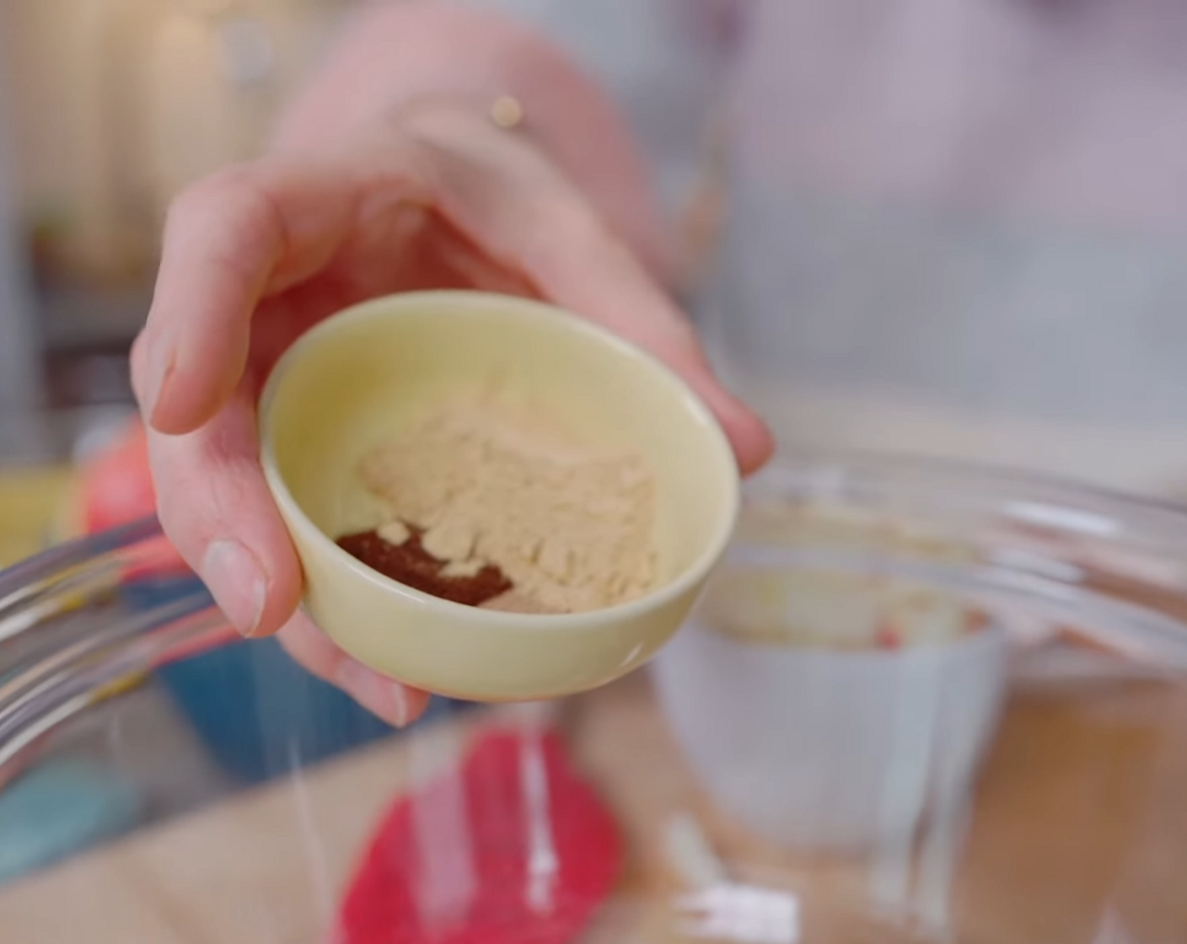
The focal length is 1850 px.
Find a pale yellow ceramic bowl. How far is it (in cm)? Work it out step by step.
Position in the image: (527, 371)
Edge pixels: (264, 395), (709, 570)
Size in the image = √((709 − 264)² + (570 − 395)²) = 478 px
Physical size ≈ 7.9 cm
Depth = focal length × physical size ÷ size in the image = 1850 × 7.9 ÷ 478 = 30.6 cm
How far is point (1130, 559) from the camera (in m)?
0.390
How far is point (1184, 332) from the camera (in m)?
0.472
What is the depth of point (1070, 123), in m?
0.461
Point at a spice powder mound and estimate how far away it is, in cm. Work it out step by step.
Position in the image: (508, 516)
Edge pixels: (363, 482), (653, 542)
Size in the image = √((653 − 363)² + (542 − 482)²) = 296 px
Physical size ≈ 4.9 cm
Depth = focal length × physical size ÷ size in the image = 1850 × 4.9 ÷ 296 = 30.6 cm
